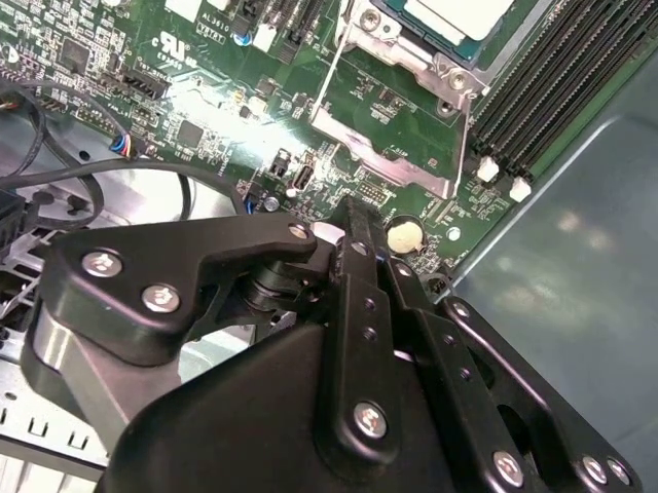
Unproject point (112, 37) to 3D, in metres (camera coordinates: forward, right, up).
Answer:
(0.180, -0.096, 0.092)

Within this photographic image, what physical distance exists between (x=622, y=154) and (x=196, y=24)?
7.54 inches

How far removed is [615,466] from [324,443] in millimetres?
66

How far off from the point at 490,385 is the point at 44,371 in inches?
3.91

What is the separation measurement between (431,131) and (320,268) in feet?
0.372

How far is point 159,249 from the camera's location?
0.081 metres

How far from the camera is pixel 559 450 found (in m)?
0.083

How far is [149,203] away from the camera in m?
0.236

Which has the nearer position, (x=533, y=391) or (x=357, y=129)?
(x=533, y=391)

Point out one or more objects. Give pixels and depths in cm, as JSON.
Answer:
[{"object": "cpu", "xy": [452, 15], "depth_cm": 16.5}]

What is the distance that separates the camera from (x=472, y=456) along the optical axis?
2.60 inches

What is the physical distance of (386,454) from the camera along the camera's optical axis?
0.060 meters

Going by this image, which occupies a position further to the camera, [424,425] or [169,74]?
[169,74]

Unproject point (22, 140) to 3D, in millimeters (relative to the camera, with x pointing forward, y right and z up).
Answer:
(218, -166, 57)

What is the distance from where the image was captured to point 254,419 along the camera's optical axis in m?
0.062

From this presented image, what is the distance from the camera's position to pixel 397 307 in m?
0.110

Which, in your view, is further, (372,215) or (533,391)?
(372,215)

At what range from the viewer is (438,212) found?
22.1cm
